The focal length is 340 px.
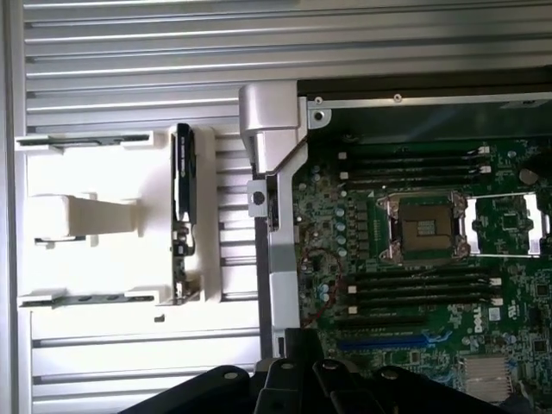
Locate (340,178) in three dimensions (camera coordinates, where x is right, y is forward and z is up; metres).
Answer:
(0.069, 0.362, 0.034)

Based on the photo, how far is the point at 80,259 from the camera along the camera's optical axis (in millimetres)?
368

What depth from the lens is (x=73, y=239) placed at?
0.357 metres

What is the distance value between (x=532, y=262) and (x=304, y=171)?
26.4 cm

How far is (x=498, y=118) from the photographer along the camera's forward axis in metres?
0.274

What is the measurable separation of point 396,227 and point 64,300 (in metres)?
0.361

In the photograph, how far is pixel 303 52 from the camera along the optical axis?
1.264 feet

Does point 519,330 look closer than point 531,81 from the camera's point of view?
No

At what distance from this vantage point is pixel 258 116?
0.212m

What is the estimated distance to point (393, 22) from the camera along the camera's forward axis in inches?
15.19

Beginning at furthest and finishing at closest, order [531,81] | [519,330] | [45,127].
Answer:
[45,127] → [519,330] → [531,81]

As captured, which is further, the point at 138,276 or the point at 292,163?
the point at 138,276

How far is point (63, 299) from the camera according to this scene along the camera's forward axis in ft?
1.175

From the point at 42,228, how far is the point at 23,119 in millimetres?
232

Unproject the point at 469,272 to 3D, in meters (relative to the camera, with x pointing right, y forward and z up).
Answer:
(0.207, 0.358, -0.065)

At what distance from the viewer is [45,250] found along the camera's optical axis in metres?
0.369

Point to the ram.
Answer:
(182, 215)

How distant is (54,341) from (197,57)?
357 mm
